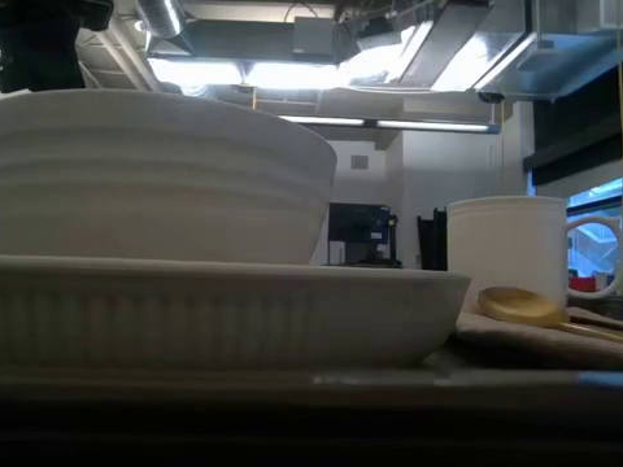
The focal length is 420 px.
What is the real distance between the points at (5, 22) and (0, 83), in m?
0.068
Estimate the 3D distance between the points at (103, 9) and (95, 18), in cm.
1.6
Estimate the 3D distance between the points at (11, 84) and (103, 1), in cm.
13.4
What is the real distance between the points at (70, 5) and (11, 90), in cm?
11.2
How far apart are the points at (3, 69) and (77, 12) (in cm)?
8.9
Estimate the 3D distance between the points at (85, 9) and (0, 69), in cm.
9.8
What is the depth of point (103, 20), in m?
0.421
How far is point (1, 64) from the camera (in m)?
0.406
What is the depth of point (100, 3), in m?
0.396
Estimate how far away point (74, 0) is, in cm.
38.5
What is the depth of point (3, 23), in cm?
36.6
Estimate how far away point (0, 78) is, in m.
0.403
